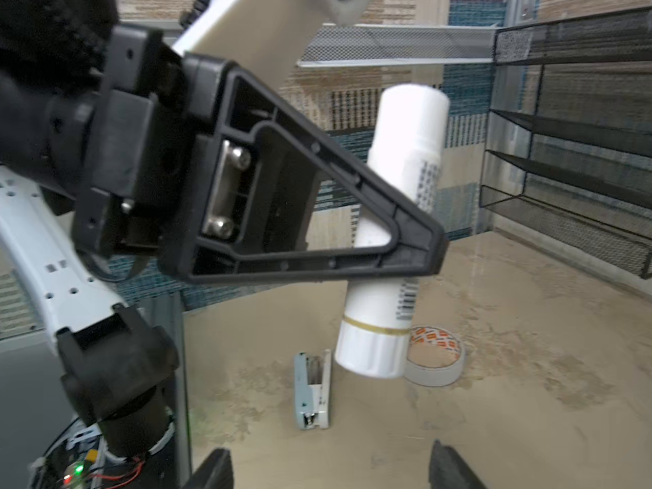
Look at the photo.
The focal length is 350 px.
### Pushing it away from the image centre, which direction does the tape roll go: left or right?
right

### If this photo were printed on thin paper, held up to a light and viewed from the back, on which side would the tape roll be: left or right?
left

